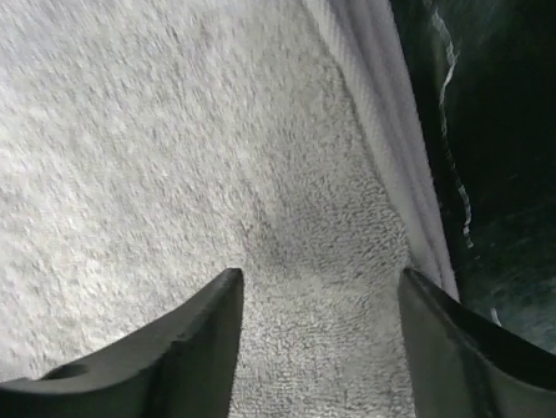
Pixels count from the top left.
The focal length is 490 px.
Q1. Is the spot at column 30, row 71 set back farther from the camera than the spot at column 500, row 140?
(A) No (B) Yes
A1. B

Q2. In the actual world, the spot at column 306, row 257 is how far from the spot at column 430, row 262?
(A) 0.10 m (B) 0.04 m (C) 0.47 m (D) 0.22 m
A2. B

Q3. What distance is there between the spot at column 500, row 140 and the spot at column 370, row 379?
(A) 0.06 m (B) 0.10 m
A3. B

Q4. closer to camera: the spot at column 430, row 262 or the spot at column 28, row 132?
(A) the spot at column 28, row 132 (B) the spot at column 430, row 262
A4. B

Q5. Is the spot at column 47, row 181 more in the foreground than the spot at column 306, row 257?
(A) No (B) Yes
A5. A

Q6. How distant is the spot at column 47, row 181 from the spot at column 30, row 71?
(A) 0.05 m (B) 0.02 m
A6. A

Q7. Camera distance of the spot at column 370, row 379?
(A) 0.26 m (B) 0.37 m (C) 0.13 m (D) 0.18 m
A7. D

